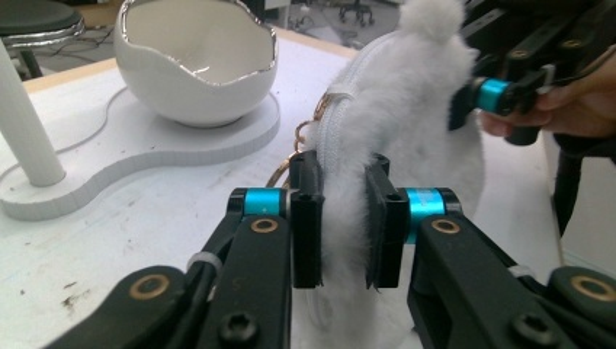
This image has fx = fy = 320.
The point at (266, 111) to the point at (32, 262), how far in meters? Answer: 0.229 m
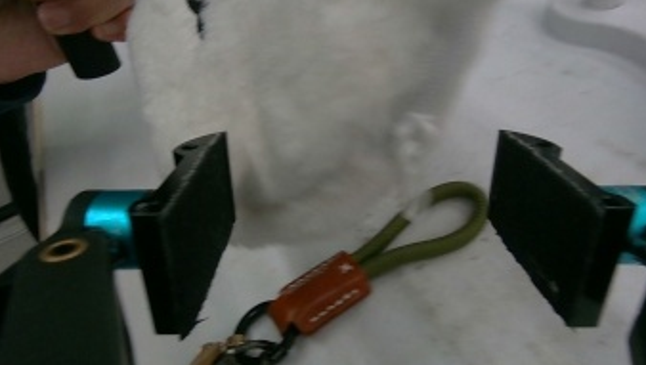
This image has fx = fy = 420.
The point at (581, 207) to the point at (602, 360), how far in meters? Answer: 0.089 m
